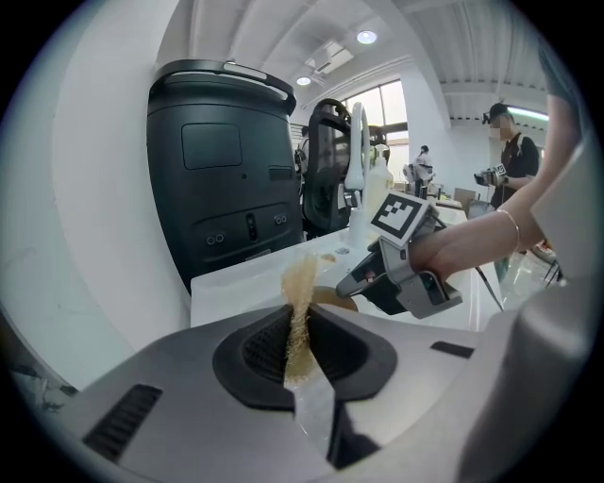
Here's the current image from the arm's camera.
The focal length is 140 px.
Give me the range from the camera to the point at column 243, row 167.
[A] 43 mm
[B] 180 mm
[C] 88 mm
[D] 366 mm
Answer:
[D] 366 mm
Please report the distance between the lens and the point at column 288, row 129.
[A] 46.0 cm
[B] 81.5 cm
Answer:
[A] 46.0 cm
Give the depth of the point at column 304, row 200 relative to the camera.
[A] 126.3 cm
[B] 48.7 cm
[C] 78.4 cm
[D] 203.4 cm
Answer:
[C] 78.4 cm
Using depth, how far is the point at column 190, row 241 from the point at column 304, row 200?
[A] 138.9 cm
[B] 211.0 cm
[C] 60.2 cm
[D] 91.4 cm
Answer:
[C] 60.2 cm
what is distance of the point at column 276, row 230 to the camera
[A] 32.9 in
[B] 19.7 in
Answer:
[B] 19.7 in
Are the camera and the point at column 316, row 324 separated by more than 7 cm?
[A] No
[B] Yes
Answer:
[B] Yes
